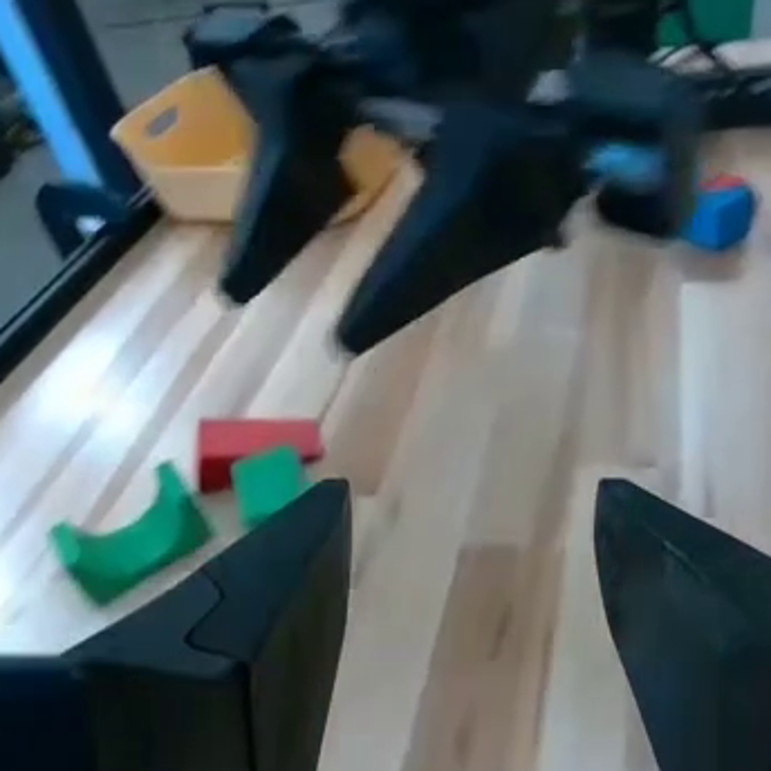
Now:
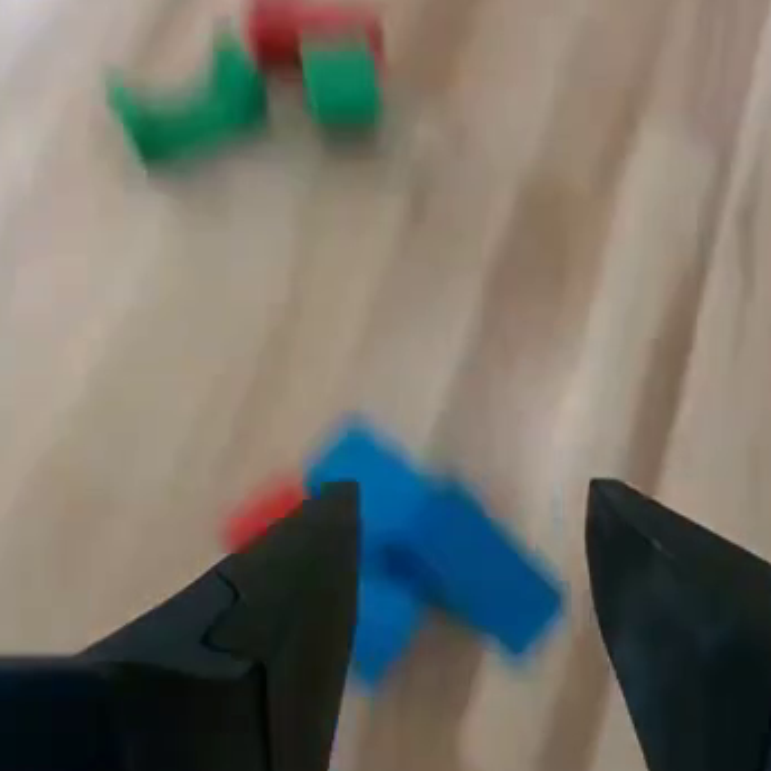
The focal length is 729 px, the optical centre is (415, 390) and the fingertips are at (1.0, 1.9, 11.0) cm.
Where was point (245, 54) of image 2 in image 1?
[188, 483]
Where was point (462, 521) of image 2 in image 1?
out of view
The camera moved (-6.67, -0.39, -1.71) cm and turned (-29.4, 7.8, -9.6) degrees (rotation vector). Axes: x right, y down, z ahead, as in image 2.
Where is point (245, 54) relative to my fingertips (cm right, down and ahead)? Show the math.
Match in image 1: (188, 483)
Lens distortion: small
Without the rotation = (188, 483) rotated by (29.4, -7.8, 9.6) degrees = (66, 32)
Shift in x = 66 - 245 = -179 px
Pixels from centre = 66 - 415 = -349 px
Depth = (focal length * move right - pixels from centre * move ahead) / shift = (729 * (-6.67) - (-349) * (-1.71)) / (-179) = (-4862.43 - 596.79) / (-179) = -5459.22 / (-179) = 30.5 cm
Right of the camera = (x - centre x) * depth / focal length = (245 - 415) * 30.5 / 729 = -7.1 cm
Down from the camera = (y - centre y) * depth / focal length = (54 - 390) * 30.5 / 729 = -14.1 cm
From the fingertips = (right, down, depth) - fingertips = (-7.1, -14.1, 30.5) - (1.0, 1.9, 11.0) = (-8.1, -16.0, 19.5) cm
Would closing now pinch that exact spot? no
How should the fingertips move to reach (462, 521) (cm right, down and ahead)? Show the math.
Match in image 1: out of view, so can't triangulate
Depth ≈ 24.6 cm
Right of the camera = (x - centre x) * depth / focal length = (462 - 415) * 24.6 / 729 = 1.6 cm
Down from the camera = (y - centre y) * depth / focal length = (521 - 390) * 24.6 / 729 = 4.4 cm
From the fingertips = (right, down, depth) - fingertips = (1.6, 4.4, 24.6) - (1.0, 1.9, 11.0) = (0.6, 2.5, 13.6) cm
Would closing now pinch that exact spot? no
